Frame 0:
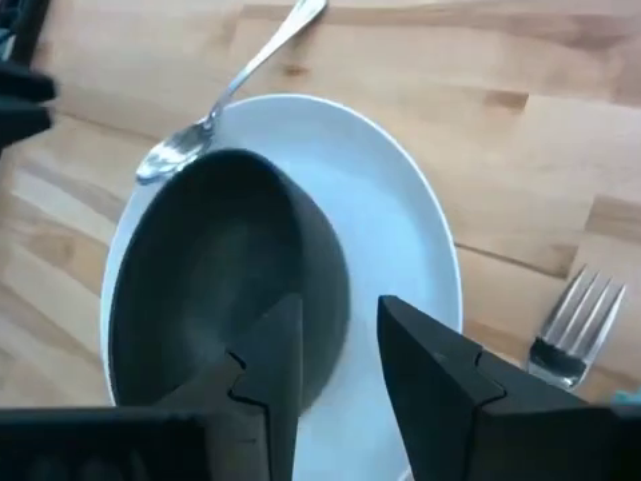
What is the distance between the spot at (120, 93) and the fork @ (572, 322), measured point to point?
~39.7 centimetres.
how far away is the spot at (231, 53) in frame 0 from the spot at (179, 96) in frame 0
~5.8 centimetres.
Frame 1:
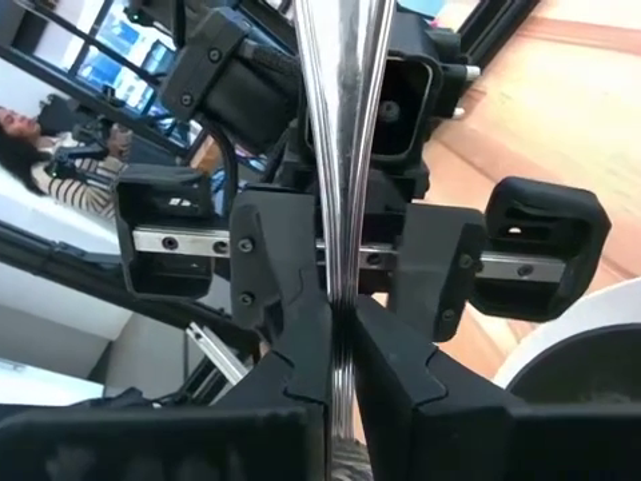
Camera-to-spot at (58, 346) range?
~420.6 centimetres.
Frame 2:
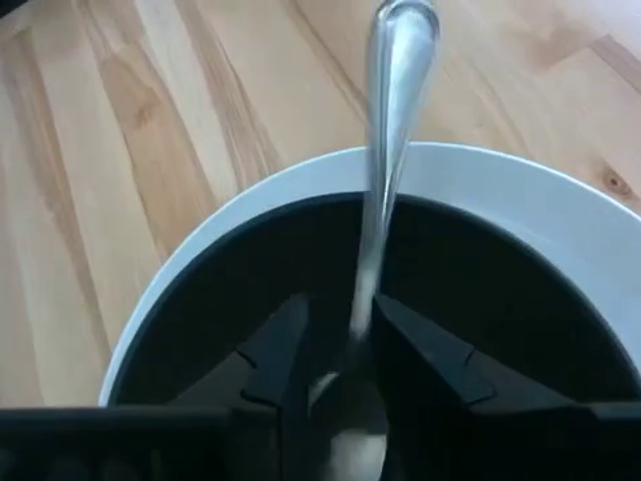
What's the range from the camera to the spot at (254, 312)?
~16.2 centimetres.
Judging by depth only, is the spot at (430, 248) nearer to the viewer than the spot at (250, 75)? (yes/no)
Yes.
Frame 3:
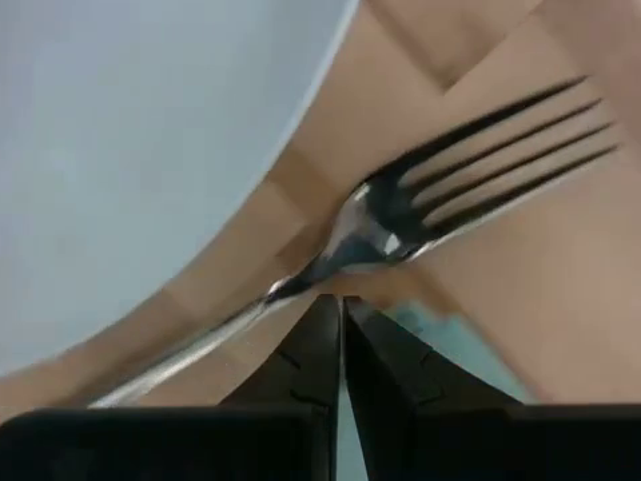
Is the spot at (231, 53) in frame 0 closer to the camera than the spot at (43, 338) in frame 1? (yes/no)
Yes.
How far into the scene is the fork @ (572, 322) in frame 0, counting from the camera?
~20.4 centimetres.
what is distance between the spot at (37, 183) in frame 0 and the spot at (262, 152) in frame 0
~28.7 centimetres.
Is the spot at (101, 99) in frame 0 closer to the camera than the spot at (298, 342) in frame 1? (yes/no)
No.
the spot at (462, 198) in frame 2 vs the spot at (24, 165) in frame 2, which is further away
The spot at (24, 165) in frame 2.
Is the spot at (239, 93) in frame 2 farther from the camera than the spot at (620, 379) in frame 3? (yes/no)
Yes.
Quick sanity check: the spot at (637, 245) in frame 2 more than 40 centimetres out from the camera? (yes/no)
No.
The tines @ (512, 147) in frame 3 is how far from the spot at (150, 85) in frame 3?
~8.8 centimetres.
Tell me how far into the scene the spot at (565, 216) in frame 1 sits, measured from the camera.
~15.7 centimetres.
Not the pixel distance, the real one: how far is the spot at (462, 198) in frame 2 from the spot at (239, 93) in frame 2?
~15.2 centimetres.
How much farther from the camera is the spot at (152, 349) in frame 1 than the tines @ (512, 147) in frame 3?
343.1 centimetres.
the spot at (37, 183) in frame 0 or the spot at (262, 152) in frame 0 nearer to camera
The spot at (262, 152) in frame 0.
